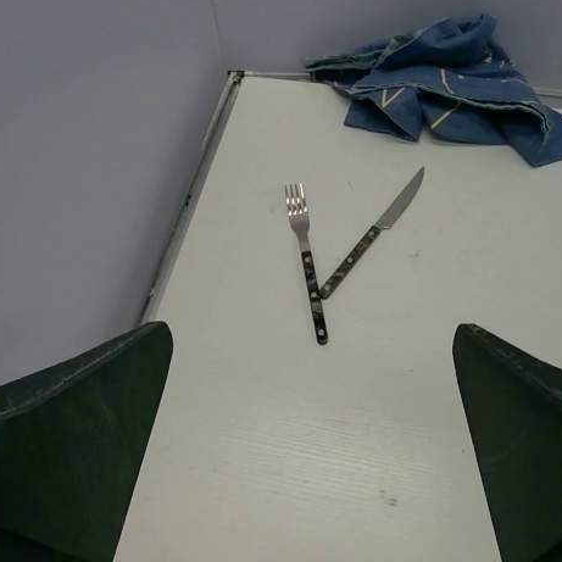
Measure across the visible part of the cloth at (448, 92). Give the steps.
Physical span ≈ 15.8 cm
Opposite edges: (440, 136), (464, 20)
Span in the image = √((464 − 440)² + (136 − 20)²) = 118 px
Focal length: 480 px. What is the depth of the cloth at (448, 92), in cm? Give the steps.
Depth = focal length × physical span ÷ span in the image = 480 × 15.8 ÷ 118 = 64.3 cm
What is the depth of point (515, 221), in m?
0.58
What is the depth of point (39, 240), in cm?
40.2
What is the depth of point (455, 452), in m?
0.46
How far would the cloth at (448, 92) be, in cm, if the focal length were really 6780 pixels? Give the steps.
Depth = focal length × physical span ÷ span in the image = 6780 × 15.8 ÷ 118 = 907.8 cm
